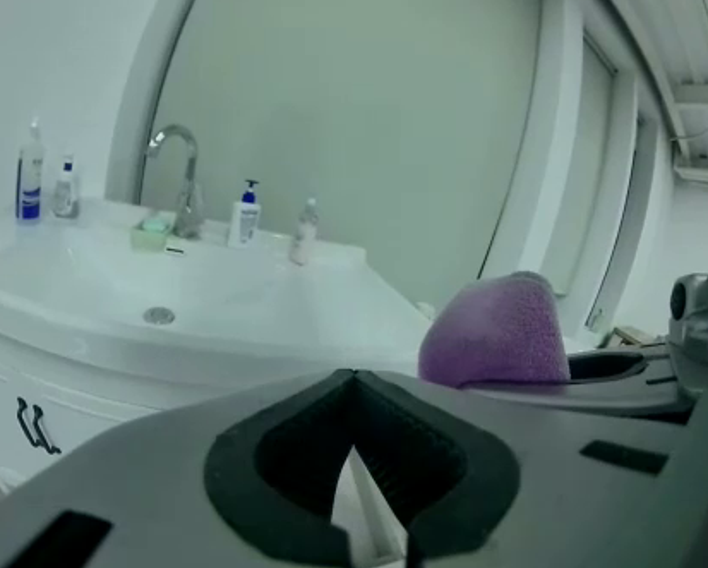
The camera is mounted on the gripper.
Is the tap at pixel (189, 206) at a shallower depth than the point at (462, 71)?
a) Yes
b) No
a) Yes

the point at (206, 103) further than 41 inches from cam
a) Yes
b) No
b) No

Is the point at (366, 244) or is the point at (328, 76) the farther one from the camera?
a) the point at (328, 76)
b) the point at (366, 244)
b) the point at (366, 244)

Which one is deeper in the image, the point at (222, 91) or the point at (391, 426)?
a) the point at (222, 91)
b) the point at (391, 426)
a) the point at (222, 91)

depth of the point at (540, 50)
a) 10.4 inches
b) 33.6 inches
c) 5.8 inches
d) 18.7 inches
b) 33.6 inches

